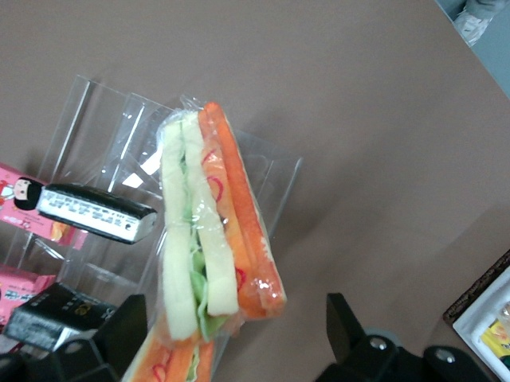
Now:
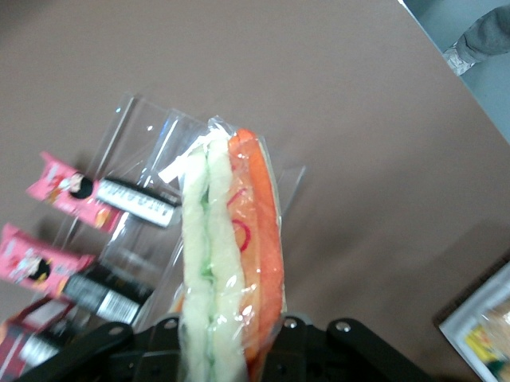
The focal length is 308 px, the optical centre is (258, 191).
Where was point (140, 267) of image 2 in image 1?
[112, 283]
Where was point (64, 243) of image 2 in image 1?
[21, 259]
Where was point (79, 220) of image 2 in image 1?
[34, 232]
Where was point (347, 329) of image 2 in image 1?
on the gripper
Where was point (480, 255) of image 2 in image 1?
[492, 242]
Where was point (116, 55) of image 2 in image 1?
[63, 30]
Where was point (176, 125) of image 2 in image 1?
[142, 114]
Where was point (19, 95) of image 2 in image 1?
out of view
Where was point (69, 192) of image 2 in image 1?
[14, 201]
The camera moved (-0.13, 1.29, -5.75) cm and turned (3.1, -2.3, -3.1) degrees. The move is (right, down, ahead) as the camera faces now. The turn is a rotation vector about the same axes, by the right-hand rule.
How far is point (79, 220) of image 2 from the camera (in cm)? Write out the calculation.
Match in image 1: (34, 232)
Lens distortion: small
Corrected for the turn = (34, 232) rotated by (-3.1, 2.3, 3.1) degrees = (49, 236)
Shift in x = 49 - 79 = -30 px
Pixels from centre = 49 - 258 = -209 px
Depth = (focal length * move right - pixels from centre * move ahead) / shift = (308 * (-0.13) - (-209) * (-5.75)) / (-30) = (-40.04 - 1201.75) / (-30) = -1241.79 / (-30) = 41.4 cm
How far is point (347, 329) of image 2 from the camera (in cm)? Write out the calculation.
Match in image 1: it moves with the camera, so can't triangulate
Estimated depth: about 10.3 cm
